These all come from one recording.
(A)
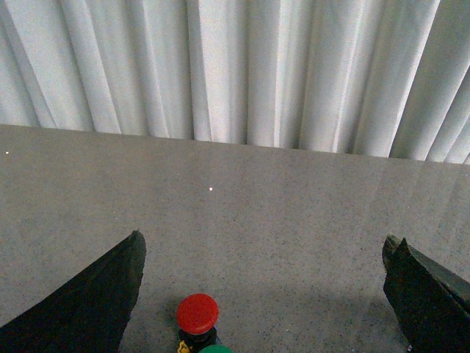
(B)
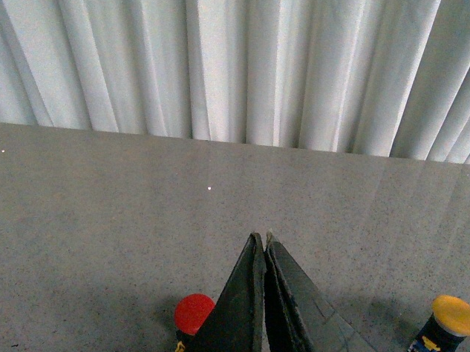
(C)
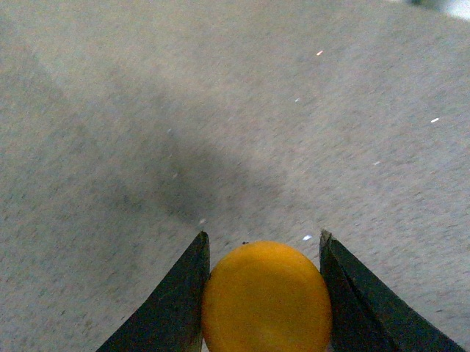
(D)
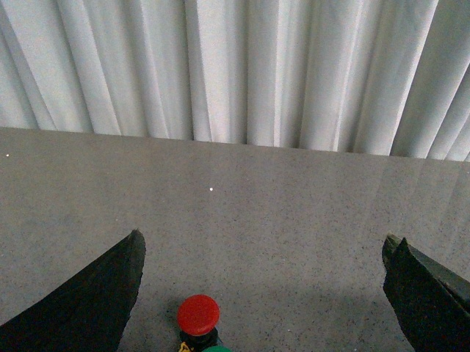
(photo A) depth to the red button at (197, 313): 26 centimeters
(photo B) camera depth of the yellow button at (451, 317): 26 centimeters
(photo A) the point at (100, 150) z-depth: 72 centimeters
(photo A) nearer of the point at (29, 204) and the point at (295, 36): The point at (29, 204)
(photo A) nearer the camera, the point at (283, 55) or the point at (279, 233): The point at (279, 233)
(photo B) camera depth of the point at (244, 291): 7 centimeters
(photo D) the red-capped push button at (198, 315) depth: 26 centimeters
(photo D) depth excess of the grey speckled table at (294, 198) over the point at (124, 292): 46 centimeters
